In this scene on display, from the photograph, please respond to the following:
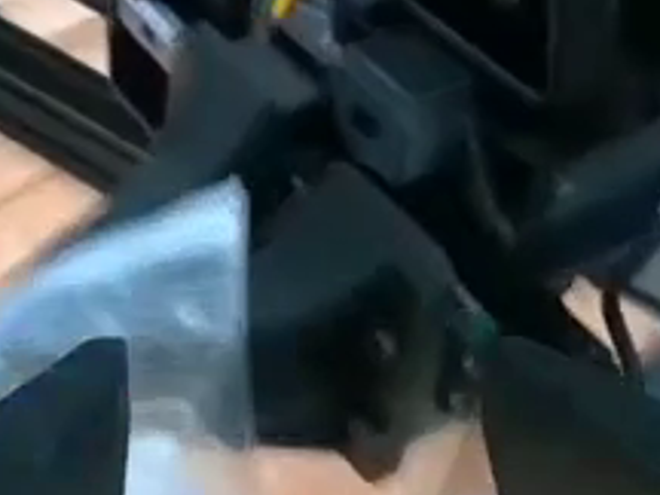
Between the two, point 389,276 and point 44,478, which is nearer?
point 44,478

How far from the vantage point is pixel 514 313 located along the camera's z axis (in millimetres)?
167

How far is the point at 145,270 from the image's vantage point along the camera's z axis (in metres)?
0.142

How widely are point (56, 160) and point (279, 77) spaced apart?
0.344m

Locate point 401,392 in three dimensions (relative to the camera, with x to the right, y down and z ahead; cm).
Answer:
(1.1, 2.3, 16.0)

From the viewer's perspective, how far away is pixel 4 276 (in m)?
0.413

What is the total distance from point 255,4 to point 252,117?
0.174 feet

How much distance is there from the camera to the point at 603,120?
0.160m

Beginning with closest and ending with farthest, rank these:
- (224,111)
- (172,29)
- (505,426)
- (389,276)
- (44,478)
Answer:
(44,478) < (505,426) < (389,276) < (224,111) < (172,29)

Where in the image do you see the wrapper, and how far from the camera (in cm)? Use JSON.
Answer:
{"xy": [105, 291], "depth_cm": 14.3}

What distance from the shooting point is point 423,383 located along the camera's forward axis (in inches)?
6.20

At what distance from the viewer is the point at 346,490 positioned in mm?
399

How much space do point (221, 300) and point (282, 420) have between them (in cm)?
3.3

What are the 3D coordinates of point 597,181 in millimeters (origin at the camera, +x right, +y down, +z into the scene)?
(44, -11, 174)

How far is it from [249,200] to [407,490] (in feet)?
0.874

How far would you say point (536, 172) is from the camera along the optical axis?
0.166 meters

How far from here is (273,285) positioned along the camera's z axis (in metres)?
0.154

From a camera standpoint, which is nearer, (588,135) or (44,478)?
(44,478)
